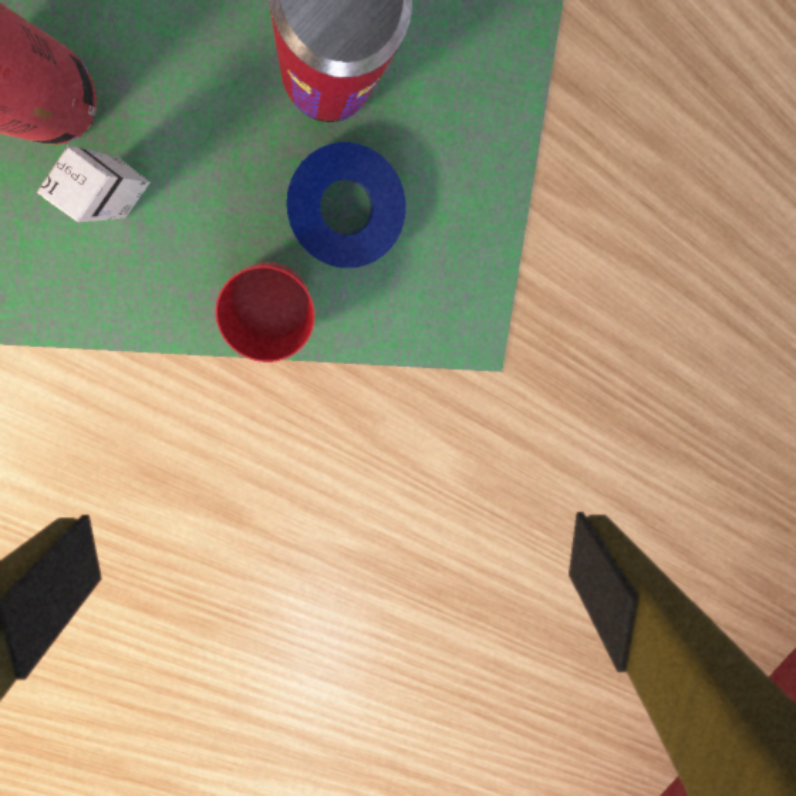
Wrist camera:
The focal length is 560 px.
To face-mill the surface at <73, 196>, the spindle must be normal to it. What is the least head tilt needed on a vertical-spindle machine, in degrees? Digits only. 0
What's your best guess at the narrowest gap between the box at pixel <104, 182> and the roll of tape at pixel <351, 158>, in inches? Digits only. 3.1
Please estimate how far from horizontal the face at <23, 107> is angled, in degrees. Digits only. 90
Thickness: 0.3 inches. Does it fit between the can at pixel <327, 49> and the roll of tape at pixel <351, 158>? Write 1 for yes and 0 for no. 1
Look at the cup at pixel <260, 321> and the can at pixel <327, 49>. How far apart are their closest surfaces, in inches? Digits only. 3.3
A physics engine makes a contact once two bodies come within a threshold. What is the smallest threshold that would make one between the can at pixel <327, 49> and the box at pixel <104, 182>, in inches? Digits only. 3.8
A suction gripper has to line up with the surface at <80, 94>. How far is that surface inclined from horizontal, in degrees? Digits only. 90
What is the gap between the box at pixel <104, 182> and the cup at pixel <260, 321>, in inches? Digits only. 2.7
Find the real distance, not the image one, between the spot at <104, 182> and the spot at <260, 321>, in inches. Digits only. 4.9
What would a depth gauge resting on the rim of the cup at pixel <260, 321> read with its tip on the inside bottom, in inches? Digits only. 1.8
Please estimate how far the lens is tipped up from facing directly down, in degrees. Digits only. 21
